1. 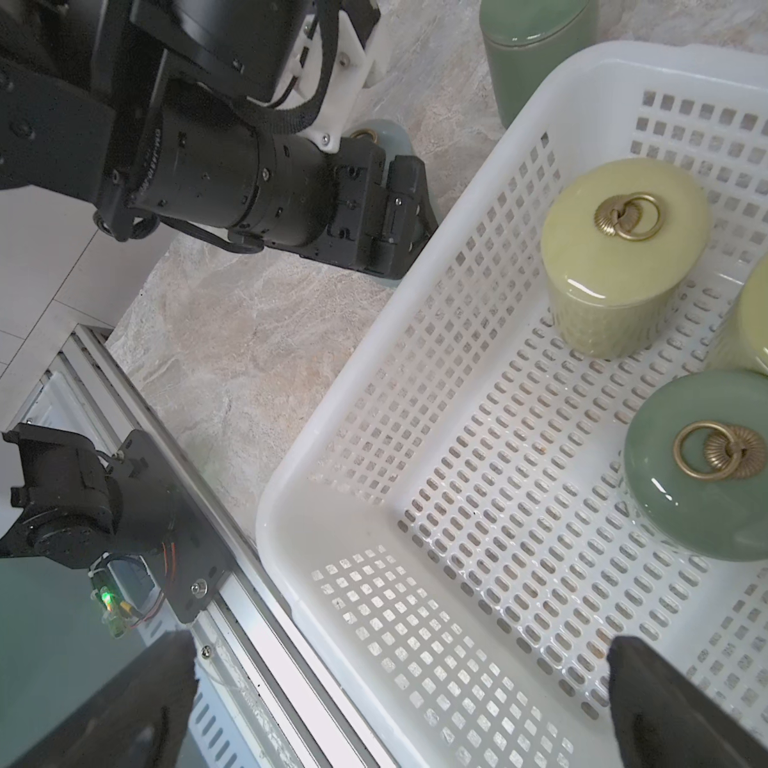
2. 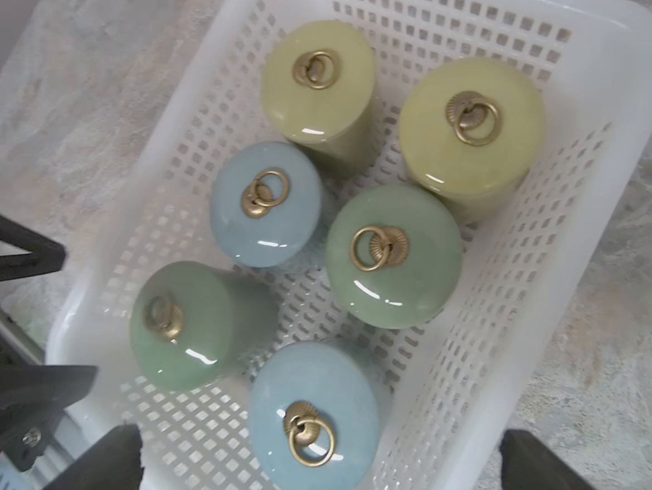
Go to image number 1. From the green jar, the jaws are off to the left as seen in the photo.
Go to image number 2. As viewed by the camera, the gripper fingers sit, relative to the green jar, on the right.
